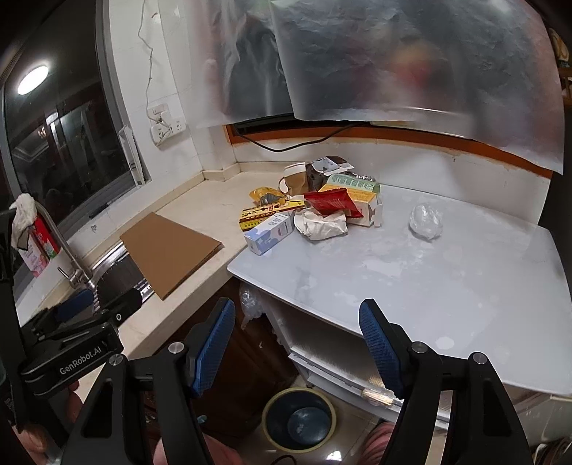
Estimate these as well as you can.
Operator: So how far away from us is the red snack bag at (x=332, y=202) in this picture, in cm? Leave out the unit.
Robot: 36.2
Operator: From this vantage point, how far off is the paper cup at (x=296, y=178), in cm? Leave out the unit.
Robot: 47.1
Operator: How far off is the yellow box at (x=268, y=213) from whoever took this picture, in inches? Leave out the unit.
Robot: 18.1
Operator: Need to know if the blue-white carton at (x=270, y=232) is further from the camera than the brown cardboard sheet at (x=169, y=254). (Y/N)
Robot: N
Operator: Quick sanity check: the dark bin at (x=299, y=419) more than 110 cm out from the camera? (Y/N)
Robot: N
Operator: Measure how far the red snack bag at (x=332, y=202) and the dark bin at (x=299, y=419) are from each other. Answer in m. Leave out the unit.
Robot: 0.847
